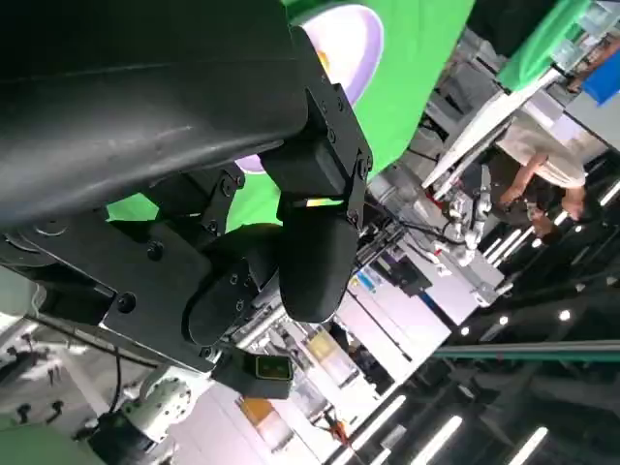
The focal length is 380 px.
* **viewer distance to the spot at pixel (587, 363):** 3.4 m
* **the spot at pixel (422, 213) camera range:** 2.7 m
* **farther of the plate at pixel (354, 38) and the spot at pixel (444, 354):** The spot at pixel (444, 354)
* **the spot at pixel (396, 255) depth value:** 3.3 m
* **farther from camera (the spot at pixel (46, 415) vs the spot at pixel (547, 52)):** The spot at pixel (46, 415)
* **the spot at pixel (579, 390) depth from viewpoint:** 3.3 m
